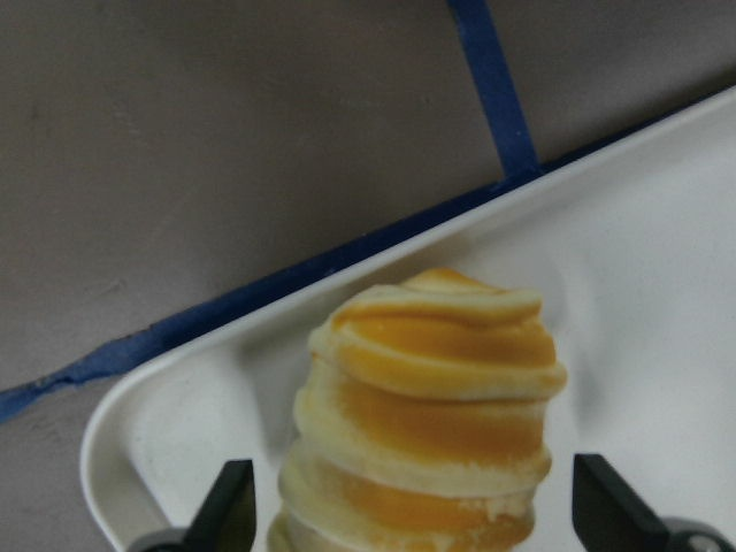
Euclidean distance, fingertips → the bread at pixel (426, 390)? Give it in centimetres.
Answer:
5.5
